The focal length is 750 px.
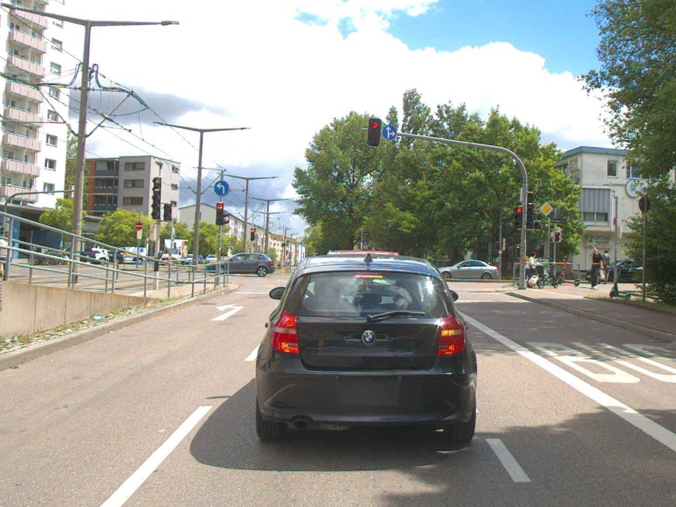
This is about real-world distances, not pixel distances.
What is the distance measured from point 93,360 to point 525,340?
691 cm

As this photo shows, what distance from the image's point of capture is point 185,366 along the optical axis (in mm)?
9586

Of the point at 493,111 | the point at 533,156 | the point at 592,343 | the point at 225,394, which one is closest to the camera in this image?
the point at 225,394

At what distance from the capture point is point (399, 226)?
219 ft

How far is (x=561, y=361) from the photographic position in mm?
10261

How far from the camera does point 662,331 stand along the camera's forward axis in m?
13.5

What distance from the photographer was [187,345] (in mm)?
11617

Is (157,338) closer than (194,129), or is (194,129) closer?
(157,338)

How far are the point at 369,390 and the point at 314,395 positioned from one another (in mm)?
383

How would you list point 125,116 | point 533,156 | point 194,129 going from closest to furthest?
point 125,116 → point 194,129 → point 533,156

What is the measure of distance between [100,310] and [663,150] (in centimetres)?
1083

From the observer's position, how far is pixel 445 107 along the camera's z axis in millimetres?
71078

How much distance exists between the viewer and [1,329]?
1029 cm

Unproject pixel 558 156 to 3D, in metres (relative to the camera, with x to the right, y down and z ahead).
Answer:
(16.99, -7.17, 57.08)

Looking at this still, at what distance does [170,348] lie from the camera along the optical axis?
11249 millimetres

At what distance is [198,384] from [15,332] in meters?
3.80

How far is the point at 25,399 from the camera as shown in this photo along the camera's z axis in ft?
24.6

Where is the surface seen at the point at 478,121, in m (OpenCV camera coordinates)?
(13.68, -12.23, 72.11)

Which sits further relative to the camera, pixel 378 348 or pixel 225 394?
pixel 225 394

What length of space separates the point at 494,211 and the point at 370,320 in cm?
5104

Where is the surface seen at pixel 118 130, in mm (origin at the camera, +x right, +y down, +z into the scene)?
(-8353, -4457, 29109)

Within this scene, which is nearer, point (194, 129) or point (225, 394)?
point (225, 394)

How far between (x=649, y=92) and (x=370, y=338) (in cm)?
1320
